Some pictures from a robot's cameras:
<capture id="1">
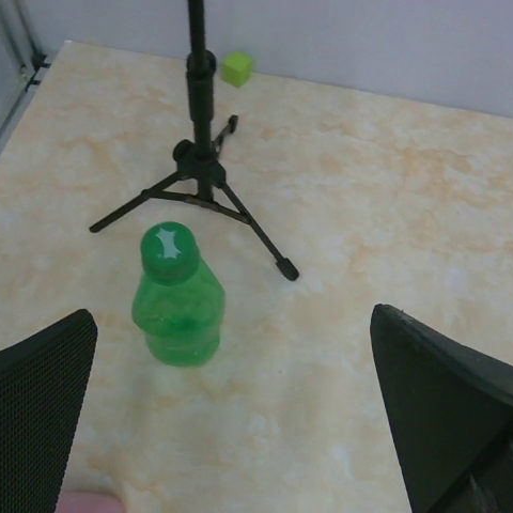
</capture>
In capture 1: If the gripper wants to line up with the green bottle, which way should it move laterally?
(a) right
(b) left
b
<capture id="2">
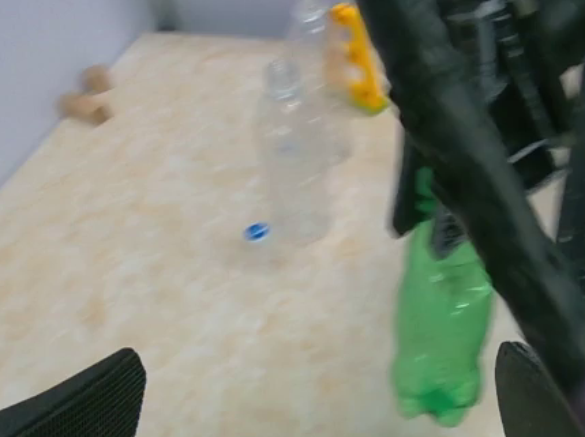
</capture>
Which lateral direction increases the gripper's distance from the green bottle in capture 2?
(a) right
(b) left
b
